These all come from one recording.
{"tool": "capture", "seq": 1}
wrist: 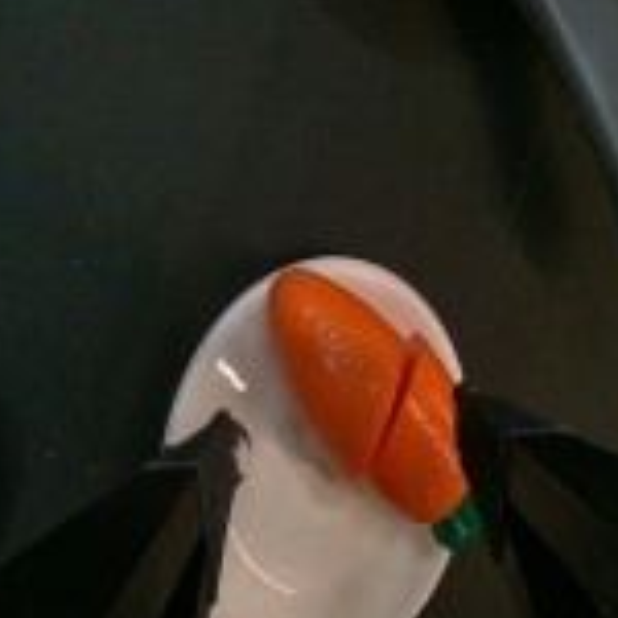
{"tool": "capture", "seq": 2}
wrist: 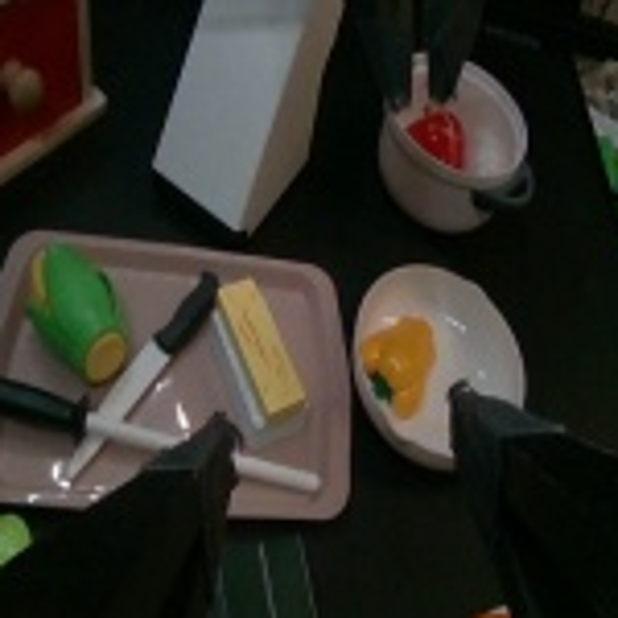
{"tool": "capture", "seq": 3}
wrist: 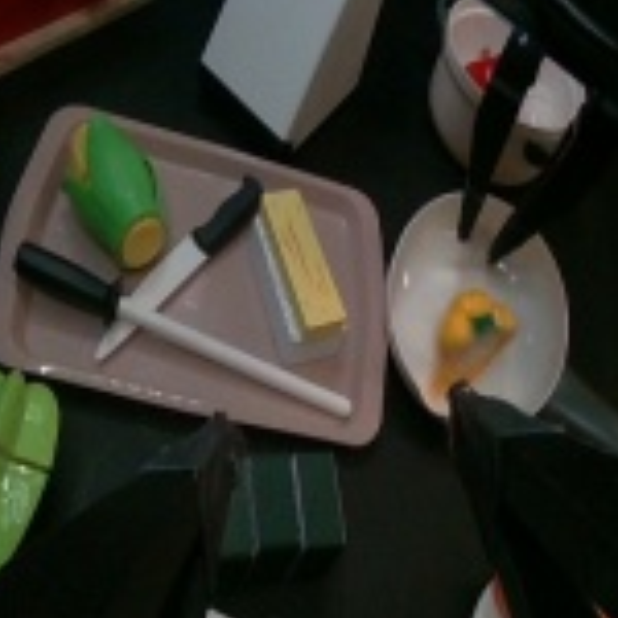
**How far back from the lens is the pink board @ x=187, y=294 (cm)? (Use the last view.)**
38 cm.

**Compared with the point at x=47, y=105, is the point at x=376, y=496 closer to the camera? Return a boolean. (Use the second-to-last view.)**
True

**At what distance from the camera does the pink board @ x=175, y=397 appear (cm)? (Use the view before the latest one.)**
40 cm.

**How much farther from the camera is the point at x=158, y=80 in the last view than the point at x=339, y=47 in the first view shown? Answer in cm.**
27 cm.

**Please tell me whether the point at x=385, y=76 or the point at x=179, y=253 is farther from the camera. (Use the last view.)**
The point at x=385, y=76.

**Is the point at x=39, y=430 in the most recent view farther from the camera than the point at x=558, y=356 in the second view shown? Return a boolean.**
False

